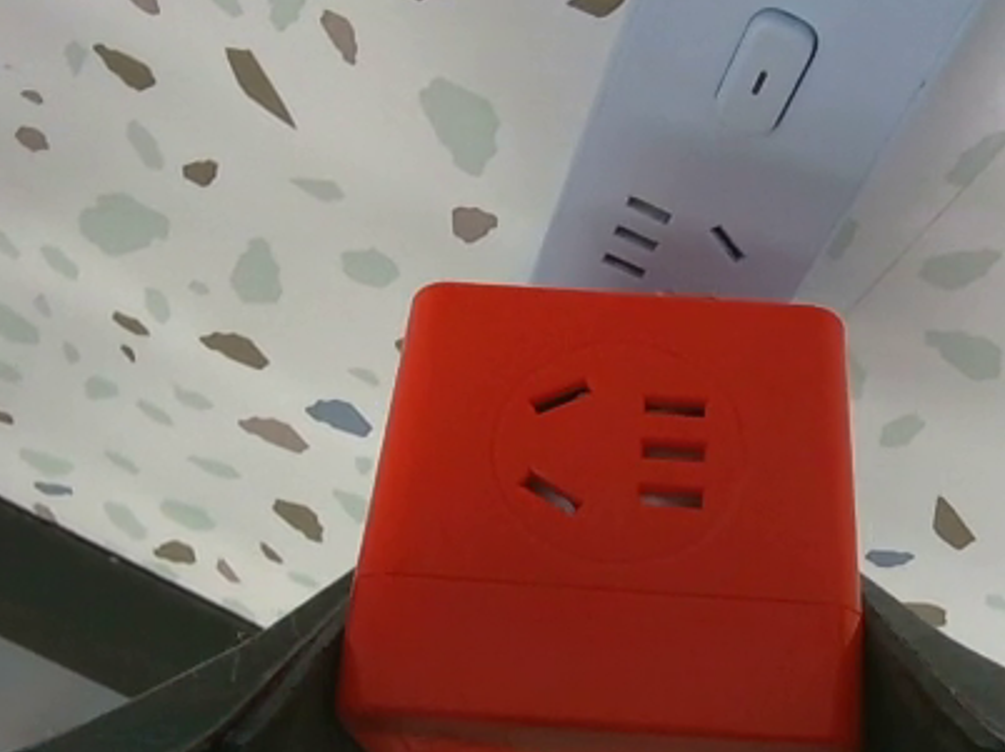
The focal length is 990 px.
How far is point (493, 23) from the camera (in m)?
0.177
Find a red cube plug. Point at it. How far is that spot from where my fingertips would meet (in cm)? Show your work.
Where the fingertips would meet: pixel (605, 580), depth ≈ 14.9 cm
Red cube plug: pixel (608, 523), depth ≈ 11.6 cm
Forward = object depth - fingertip depth = 11.6 - 14.9 = -3.3 cm
Right of the fingertips ≈ 0.1 cm
Down from the fingertips ≈ -1.1 cm
Straight-line distance = sqrt(forward^2 + right^2 + down^2) = sqrt((-3.3)^2 + 0.1^2 + (-1.1)^2) = 3.5 cm
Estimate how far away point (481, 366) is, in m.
0.126
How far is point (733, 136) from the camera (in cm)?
15.0
